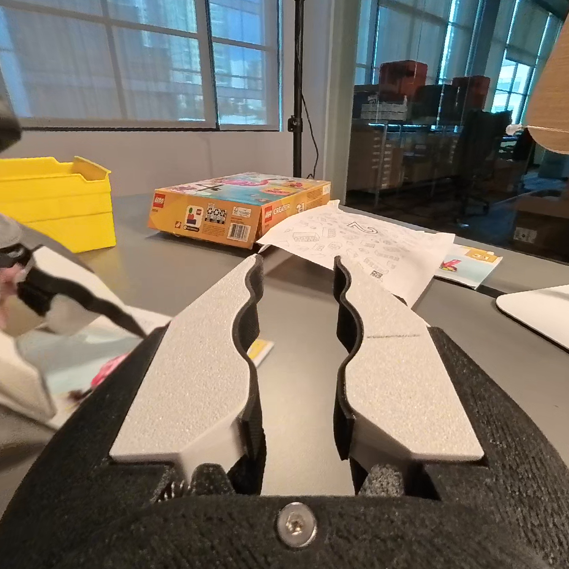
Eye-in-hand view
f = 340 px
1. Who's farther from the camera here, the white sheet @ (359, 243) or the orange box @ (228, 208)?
The orange box
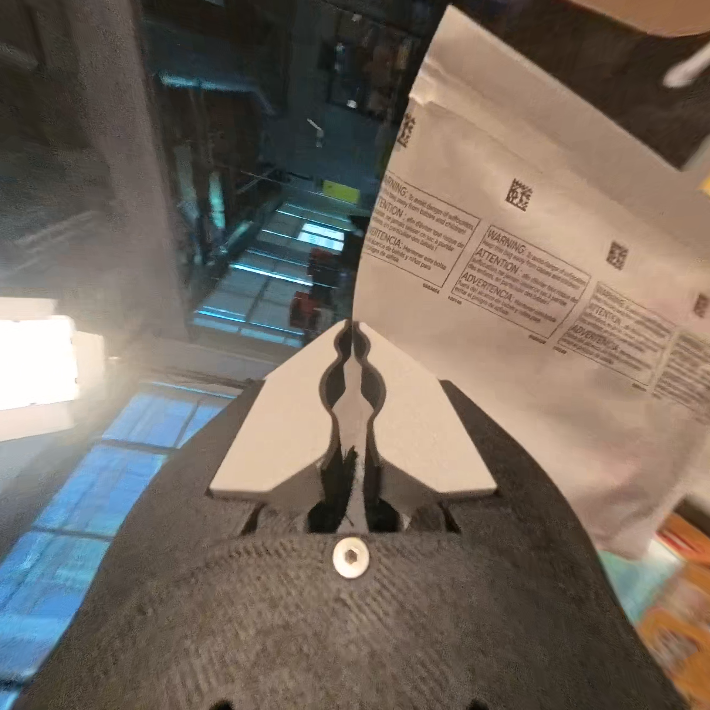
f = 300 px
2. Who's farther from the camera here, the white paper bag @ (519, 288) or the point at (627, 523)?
The point at (627, 523)
